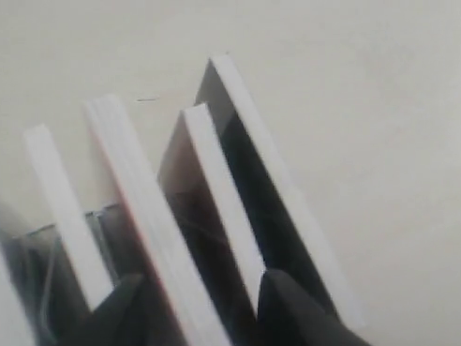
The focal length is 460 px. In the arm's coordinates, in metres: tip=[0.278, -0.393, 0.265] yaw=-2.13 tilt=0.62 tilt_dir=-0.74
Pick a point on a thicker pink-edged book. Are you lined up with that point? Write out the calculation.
Thicker pink-edged book: at (169, 263)
Where the gripper would land, going straight down: (185, 325)
Offset right in the image ~ -0.007 m
Offset up in the image ~ 0.025 m
Image right, in the arm's axes = (cos(yaw), sin(yaw)) = (cos(-2.13), sin(-2.13)) = (-0.531, -0.848)
Image up, in the arm's axes = (-sin(yaw), cos(yaw)) = (0.848, -0.531)
Move = offset right * image right + offset up * image up = -0.007 * (-0.531, -0.848) + 0.025 * (0.848, -0.531) = (0.025, -0.007) m
Target = tip + move = (0.278, -0.393) + (0.025, -0.007) = (0.303, -0.400) m
Length of the move = sqrt(0.025**2 + (-0.007)**2) = 0.026 m
Lined up (within 0.02 m)? 0.026 >= 0.02, so no
